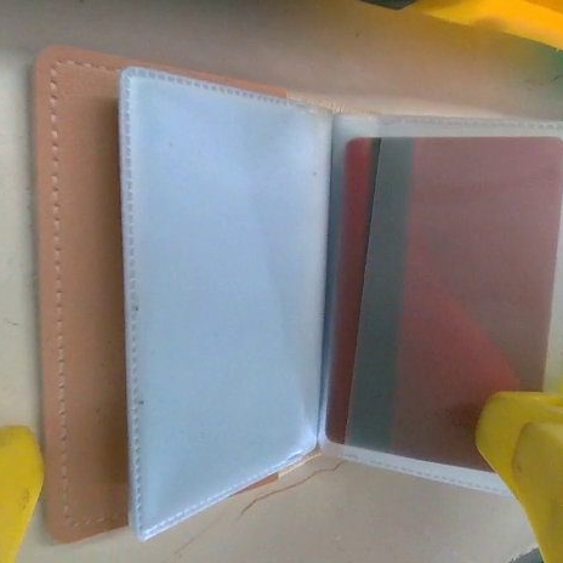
1. how far should the hand go to the side and up or down to be in front of the yellow bin at pixel (534,10)
[cm] No need to be exact.
right 7 and up 8
2. fingertips—the dark red card at pixel (449,285) distance (cm)? No need to be exact. Number only.
6
3. what's the forward distance to the yellow bin at pixel (534,10) from the fingertips along the approach axis
[cm] No need to be exact. Number only.
8
